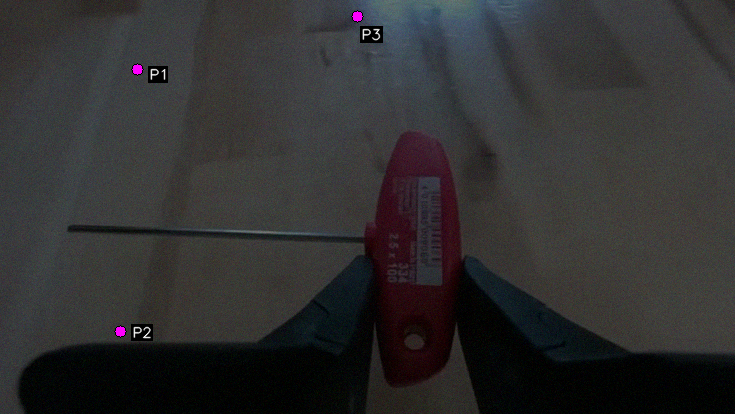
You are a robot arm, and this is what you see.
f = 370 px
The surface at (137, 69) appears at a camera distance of 188 mm.
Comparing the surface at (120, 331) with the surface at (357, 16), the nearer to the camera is the surface at (120, 331).
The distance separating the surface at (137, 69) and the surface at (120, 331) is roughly 134 mm.
